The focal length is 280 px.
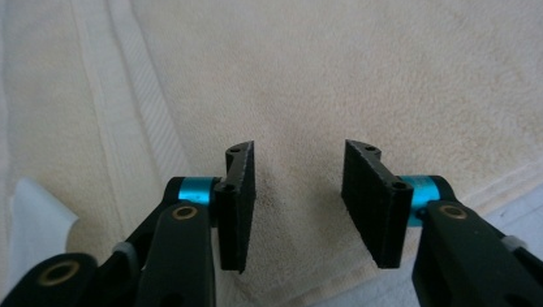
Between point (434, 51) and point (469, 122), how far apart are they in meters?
0.049

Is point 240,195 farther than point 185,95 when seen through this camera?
No

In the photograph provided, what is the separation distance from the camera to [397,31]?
0.167m

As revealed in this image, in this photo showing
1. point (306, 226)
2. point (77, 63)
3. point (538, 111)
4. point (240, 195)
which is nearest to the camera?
point (240, 195)

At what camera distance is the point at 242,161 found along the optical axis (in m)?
0.084

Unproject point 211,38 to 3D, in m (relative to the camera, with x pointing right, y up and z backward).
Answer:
(-0.035, 0.068, -0.166)

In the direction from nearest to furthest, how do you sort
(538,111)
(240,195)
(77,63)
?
1. (240,195)
2. (538,111)
3. (77,63)

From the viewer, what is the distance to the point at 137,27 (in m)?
0.172

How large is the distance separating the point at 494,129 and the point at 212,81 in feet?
0.460

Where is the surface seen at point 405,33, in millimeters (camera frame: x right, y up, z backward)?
(79, 71, -167)

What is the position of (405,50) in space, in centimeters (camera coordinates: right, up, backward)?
(7.6, 5.9, -16.0)

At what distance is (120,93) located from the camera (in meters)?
0.147

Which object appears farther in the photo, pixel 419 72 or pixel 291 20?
pixel 291 20

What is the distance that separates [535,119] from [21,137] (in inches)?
9.79

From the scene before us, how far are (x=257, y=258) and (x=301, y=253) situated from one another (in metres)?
0.017

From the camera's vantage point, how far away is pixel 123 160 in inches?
5.03

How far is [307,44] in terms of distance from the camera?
0.532 ft

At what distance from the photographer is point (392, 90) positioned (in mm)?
145

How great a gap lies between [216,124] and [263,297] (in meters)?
0.078

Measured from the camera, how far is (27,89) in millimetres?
150

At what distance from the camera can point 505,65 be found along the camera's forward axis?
0.153 metres
